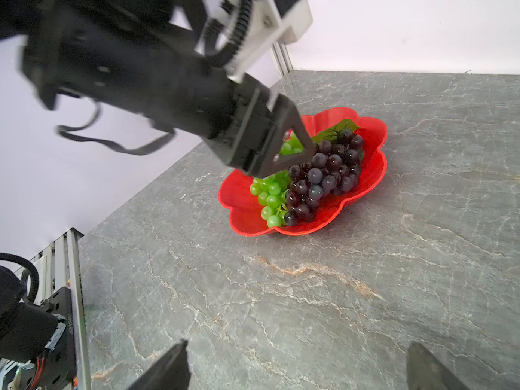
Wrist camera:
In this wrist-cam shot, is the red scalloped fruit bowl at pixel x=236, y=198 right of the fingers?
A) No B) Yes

A)

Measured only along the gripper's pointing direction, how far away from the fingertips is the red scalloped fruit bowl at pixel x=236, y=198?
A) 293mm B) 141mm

A)

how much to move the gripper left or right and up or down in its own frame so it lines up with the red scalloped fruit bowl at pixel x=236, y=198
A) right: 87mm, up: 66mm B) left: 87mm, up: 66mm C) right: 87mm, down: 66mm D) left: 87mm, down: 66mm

D)

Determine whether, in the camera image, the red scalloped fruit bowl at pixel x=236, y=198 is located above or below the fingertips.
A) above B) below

A)

